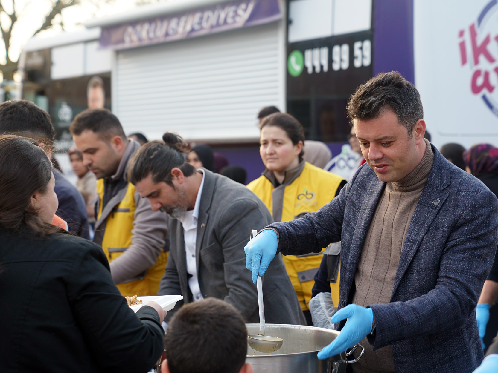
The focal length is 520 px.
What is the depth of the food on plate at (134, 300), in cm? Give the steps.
Opposite edges: (126, 302), (142, 300)
Actual size ≈ 7.1 cm
Size in pixels = √((142 - 126)² + (302 - 300)²) = 16 px
Distance = focal length · actual size / size in pixels = 520 · 7.1 / 16 = 230.8 cm
